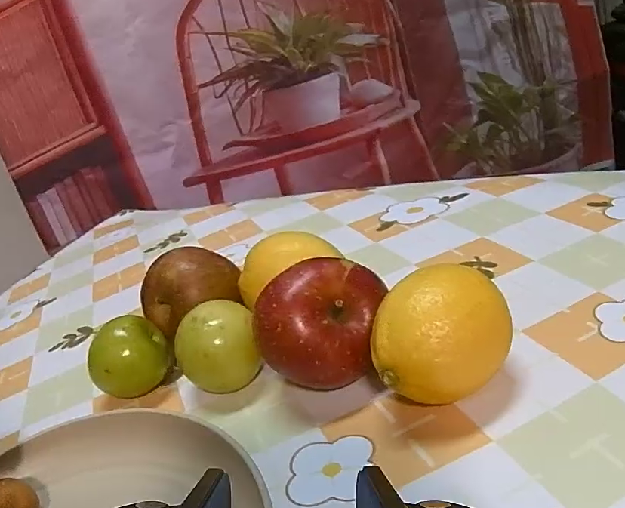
[request] Identify whichever of the surface at (610, 90) and the red apple near (318, 323) lies farther from the camera.
a) the surface at (610, 90) b) the red apple near (318, 323)
[reply] a) the surface at (610, 90)
[request] Depth estimate for the surface at (511, 437), please.
a) 74.3 cm b) 39.0 cm c) 20.5 cm
[reply] c) 20.5 cm
[request] how far apart the surface at (50, 334) and the red apple near (318, 323)
a) 29.6 cm b) 61.0 cm
[reply] a) 29.6 cm
[request] Please determine whether the surface at (240, 169) is closer to the camera than the surface at (25, 56).
a) Yes b) No
[reply] b) No
[request] the depth at the surface at (593, 392)?
a) 12.3 cm b) 21.2 cm c) 36.4 cm d) 62.7 cm
[reply] b) 21.2 cm
